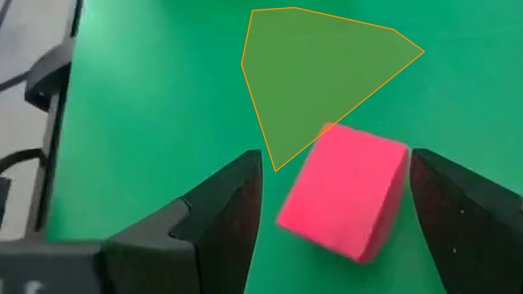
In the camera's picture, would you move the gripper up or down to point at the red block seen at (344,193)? Down.
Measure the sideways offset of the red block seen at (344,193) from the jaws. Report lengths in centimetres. Right 0.4 centimetres.
